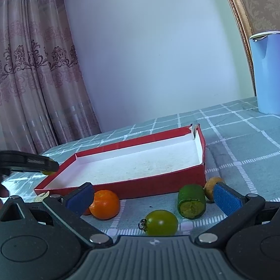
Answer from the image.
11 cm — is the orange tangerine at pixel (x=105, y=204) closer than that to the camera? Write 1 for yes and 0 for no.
0

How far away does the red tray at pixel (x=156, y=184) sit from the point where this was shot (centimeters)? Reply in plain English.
The red tray at pixel (x=156, y=184) has a depth from the camera of 24.4 cm.

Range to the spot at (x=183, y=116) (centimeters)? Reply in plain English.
The camera sees the spot at (x=183, y=116) at a depth of 68.1 cm.

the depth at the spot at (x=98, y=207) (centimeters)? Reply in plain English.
From the lens, the spot at (x=98, y=207) is about 22.6 cm away.

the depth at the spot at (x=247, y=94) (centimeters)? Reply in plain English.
Measured from the camera, the spot at (x=247, y=94) is 97.2 cm away.

